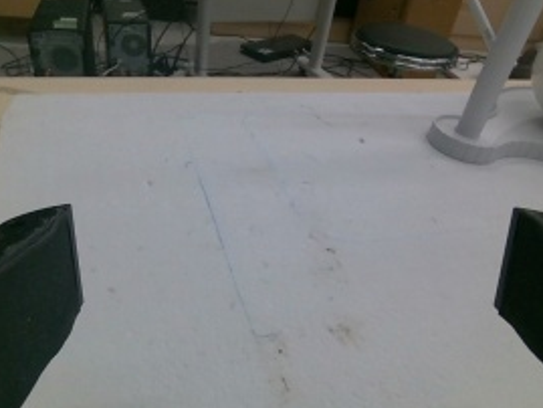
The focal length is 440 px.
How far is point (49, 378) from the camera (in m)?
0.176
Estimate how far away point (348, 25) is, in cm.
260.2
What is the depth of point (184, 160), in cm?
31.3
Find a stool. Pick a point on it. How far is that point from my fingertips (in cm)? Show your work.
Where the fingertips would meet: pixel (281, 228), depth ≈ 11.4 cm
Stool: pixel (396, 45), depth ≈ 126.0 cm
Forward = object depth − fingertip depth = 126.0 − 11.4 = 114.6 cm
Right of the fingertips ≈ 42.9 cm
Down from the fingertips ≈ -45.3 cm
Straight-line distance = √(forward² + right² + down²) = √(114.6² + 42.9² + (-45.3)²) = 130.5 cm
